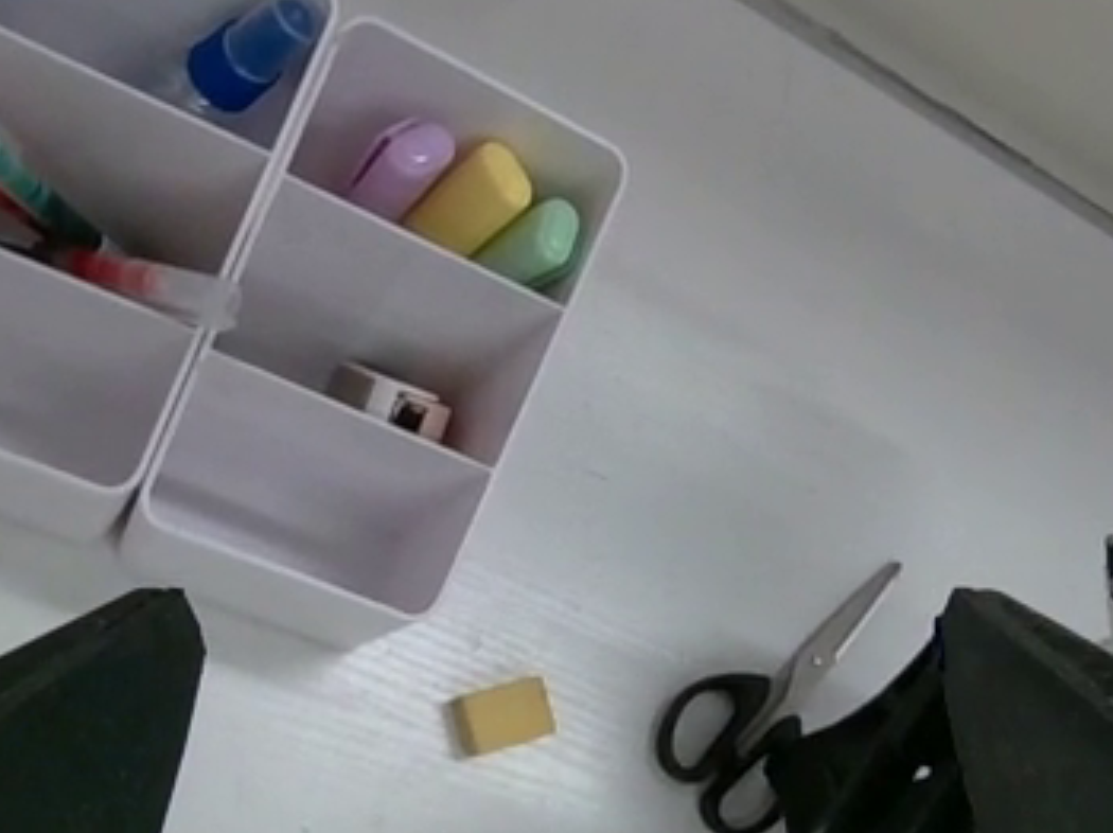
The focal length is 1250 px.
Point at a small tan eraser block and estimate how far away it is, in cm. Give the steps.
Location: (497, 716)
Opposite edges: (456, 730), (548, 703)
Size in the image = √((548 - 456)² + (730 - 703)²) = 96 px
Actual size ≈ 3.5 cm
Distance from the camera = focal length · actual size / size in the image = 1250 · 3.5 / 96 = 45.6 cm
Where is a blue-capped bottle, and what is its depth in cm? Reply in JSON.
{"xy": [259, 49], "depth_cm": 35.7}
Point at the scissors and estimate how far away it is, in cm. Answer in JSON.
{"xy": [758, 701], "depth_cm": 50.4}
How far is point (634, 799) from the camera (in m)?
0.48
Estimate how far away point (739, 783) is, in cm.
49.7
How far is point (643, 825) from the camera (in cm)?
47.5
